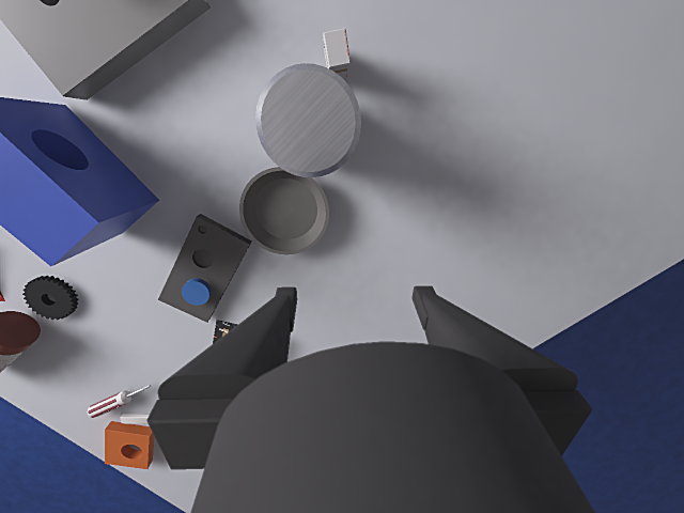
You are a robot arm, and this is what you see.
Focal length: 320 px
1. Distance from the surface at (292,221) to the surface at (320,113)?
0.156 meters
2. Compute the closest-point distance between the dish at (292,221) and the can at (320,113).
0.008 meters
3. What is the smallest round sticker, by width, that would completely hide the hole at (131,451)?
0.029 meters
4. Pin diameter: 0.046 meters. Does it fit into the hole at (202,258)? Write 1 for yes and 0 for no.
0
